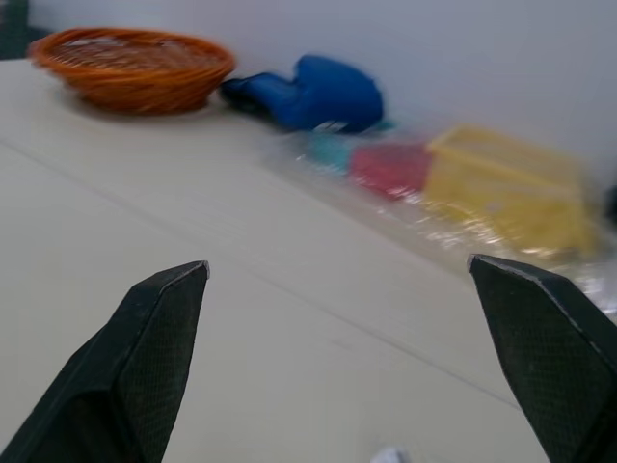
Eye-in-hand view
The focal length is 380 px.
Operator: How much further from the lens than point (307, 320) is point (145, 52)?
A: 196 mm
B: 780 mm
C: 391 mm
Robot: C: 391 mm
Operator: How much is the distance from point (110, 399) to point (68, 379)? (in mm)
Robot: 8 mm
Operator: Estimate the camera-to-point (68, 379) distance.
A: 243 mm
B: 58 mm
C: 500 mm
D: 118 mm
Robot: B: 58 mm
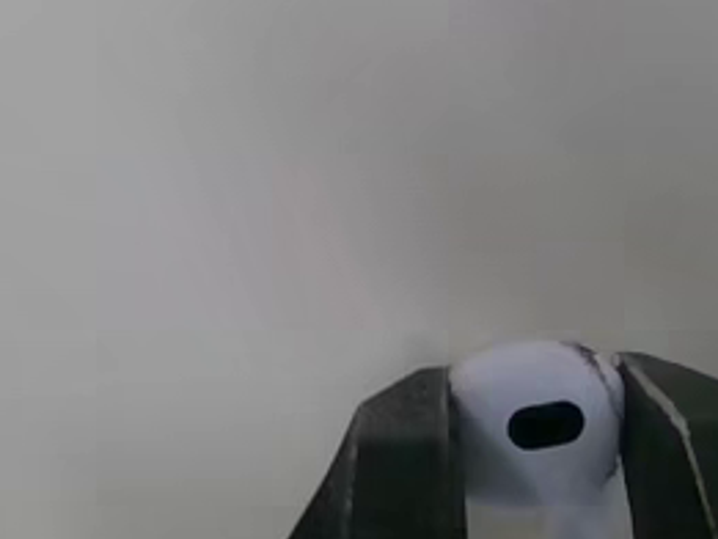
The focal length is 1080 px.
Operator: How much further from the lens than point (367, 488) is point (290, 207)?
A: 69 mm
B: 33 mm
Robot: B: 33 mm
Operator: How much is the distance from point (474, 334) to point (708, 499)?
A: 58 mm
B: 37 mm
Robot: B: 37 mm
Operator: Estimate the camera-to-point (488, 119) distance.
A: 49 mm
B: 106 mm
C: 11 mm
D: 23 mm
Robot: B: 106 mm
